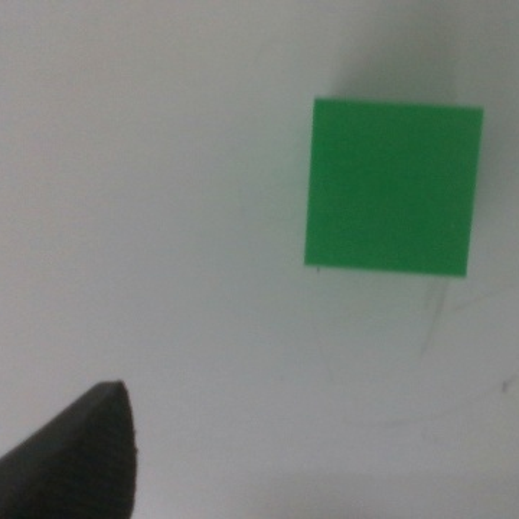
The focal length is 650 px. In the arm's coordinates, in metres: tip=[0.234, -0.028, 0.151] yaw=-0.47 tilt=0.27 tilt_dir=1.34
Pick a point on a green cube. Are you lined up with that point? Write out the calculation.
Green cube: pixel (392, 149)
Going straight down, the gripper lands at: (354, 295)
Gap right in the image: about 0.014 m
Gap up in the image: about 0.052 m
Image right, in the arm's axes = (cos(yaw), sin(yaw)) = (cos(-0.47), sin(-0.47)) = (0.892, -0.453)
Image up, in the arm's axes = (-sin(yaw), cos(yaw)) = (0.453, 0.892)
Move = gap right * image right + gap up * image up = 0.014 * (0.892, -0.453) + 0.052 * (0.453, 0.892) = (0.036, 0.040) m
Goal = tip + move = (0.234, -0.028) + (0.036, 0.040) = (0.270, 0.012) m
Length of the move = sqrt(0.036^2 + 0.040^2) = 0.054 m
Lined up (within 0.02 m)? 0.054 >= 0.02, so no
